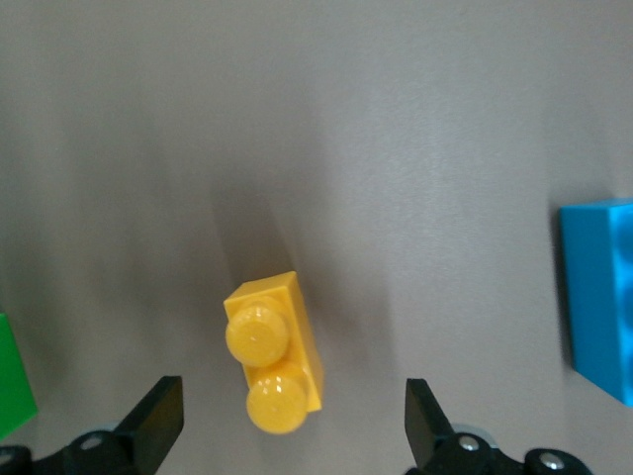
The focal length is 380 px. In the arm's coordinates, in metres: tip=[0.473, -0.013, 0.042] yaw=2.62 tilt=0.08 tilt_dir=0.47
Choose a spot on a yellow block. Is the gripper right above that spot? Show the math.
Yellow block: pixel (271, 352)
Where the gripper would land: (295, 386)
Error right in the image ≈ -0.009 m
Error up in the image ≈ 0.018 m
Image right, in the arm's axes = (cos(yaw), sin(yaw)) = (cos(2.62), sin(2.62)) = (-0.867, 0.498)
Image up, in the arm's axes = (-sin(yaw), cos(yaw)) = (-0.498, -0.867)
Move = error right × image right + error up × image up = -0.009 × (-0.867, 0.498) + 0.018 × (-0.498, -0.867) = (-0.001, -0.020) m
Target = tip + move = (0.473, -0.013) + (-0.001, -0.020) = (0.472, -0.033) m
Distance to move = √((-0.001)² + (-0.020)²) = 0.02002 m
Lined up (within 0.02 m)? 0.02002 ≥ 0.02, so no
